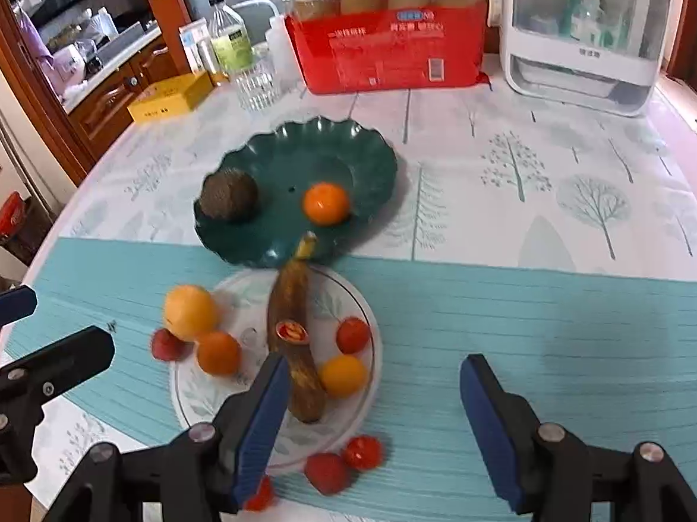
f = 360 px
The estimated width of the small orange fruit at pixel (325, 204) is 4.7 centimetres.
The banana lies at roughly 27.6 centimetres from the camera.
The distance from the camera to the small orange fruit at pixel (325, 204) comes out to 34.7 centimetres.
